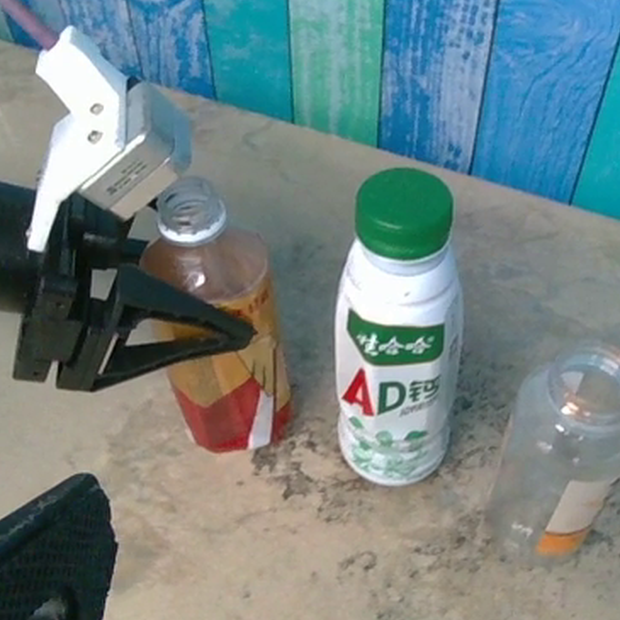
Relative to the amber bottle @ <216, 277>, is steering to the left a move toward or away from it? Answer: toward
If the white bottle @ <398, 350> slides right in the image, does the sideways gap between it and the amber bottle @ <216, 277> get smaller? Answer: no
